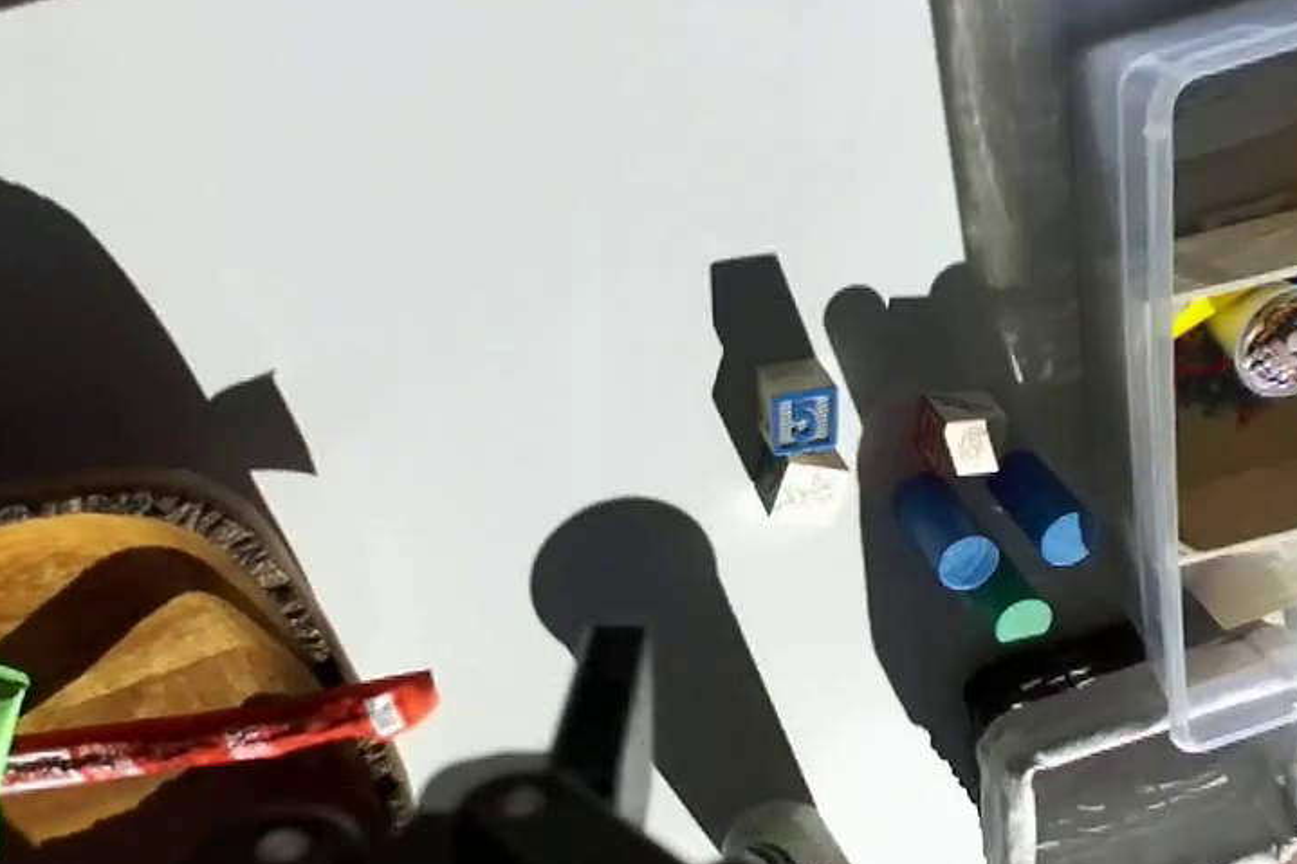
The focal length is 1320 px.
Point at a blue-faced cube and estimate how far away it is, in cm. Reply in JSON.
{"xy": [796, 386], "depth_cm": 56.1}
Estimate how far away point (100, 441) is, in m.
0.524
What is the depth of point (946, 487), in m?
0.624
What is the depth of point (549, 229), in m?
0.523
